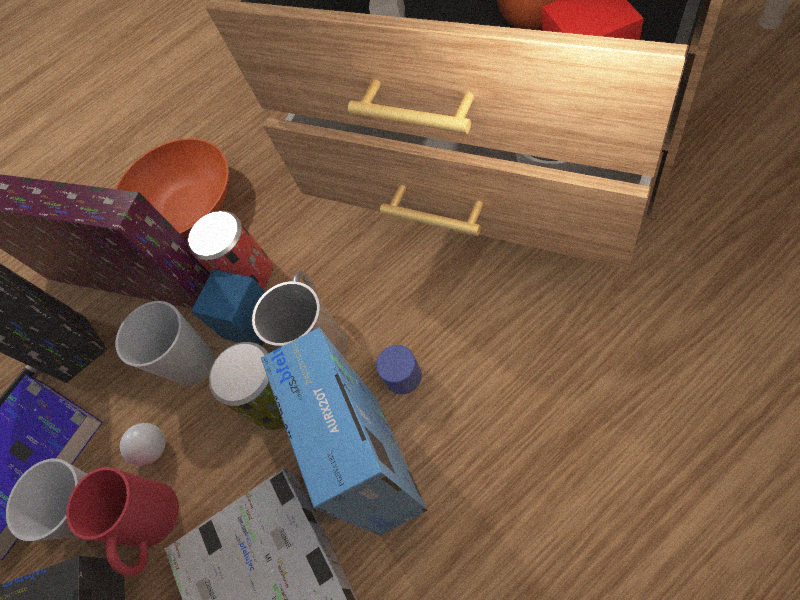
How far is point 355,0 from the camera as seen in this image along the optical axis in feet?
2.078

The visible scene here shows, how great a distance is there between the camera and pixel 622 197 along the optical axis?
1.549 feet

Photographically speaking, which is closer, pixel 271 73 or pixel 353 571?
pixel 271 73

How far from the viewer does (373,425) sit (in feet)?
1.770

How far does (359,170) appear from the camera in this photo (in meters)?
0.596

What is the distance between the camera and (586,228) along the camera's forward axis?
52.9 cm

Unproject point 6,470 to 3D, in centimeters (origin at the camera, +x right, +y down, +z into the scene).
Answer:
(-49.6, 21.5, 72.8)

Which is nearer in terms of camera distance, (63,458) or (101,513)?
(101,513)

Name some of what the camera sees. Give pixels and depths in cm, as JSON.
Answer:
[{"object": "box", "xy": [341, 437], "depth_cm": 46.4}, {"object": "mug", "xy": [295, 315], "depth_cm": 73.2}]

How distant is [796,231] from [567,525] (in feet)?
1.451

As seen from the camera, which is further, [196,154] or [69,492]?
[196,154]

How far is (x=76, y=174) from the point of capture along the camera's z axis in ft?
3.310

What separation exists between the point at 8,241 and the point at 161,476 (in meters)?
0.388

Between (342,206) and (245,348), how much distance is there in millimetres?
295

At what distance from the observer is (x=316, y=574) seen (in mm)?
588

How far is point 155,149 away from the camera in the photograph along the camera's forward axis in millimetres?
920

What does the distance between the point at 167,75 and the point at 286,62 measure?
0.699 meters

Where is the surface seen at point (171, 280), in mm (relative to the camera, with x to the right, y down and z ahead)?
(-291, -25, 735)
